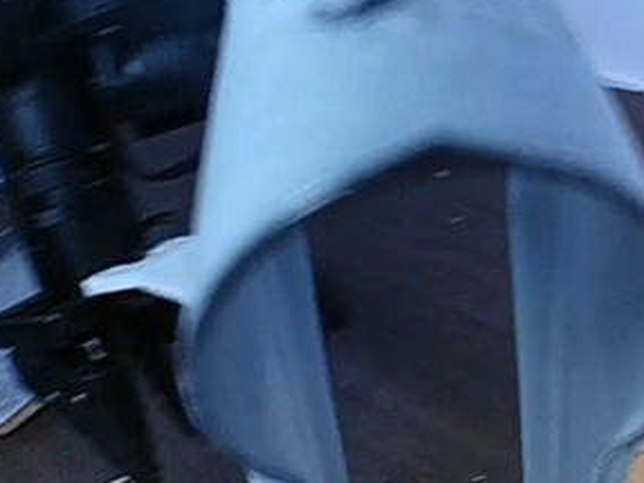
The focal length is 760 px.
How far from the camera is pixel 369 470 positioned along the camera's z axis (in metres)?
0.406

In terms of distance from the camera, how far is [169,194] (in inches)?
24.95

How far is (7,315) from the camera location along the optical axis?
31.6cm

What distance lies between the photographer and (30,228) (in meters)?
0.317

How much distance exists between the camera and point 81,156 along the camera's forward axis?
0.313 metres

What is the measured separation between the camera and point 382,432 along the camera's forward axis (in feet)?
1.390

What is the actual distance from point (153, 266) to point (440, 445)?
0.614 feet

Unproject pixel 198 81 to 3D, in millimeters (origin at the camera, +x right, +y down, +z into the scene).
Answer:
(-52, -65, 310)

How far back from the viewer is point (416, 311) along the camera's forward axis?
1.591 ft

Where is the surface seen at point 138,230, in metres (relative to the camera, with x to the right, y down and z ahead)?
(-0.082, -0.004, 0.336)

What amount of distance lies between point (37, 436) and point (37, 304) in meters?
0.182

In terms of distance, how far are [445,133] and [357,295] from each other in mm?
462

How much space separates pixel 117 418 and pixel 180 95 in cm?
14.0

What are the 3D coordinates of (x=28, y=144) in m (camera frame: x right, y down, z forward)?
(-0.125, -0.037, 0.305)

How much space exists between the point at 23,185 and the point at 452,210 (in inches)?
12.96

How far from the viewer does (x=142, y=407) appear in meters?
0.324

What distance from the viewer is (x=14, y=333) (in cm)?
31.1
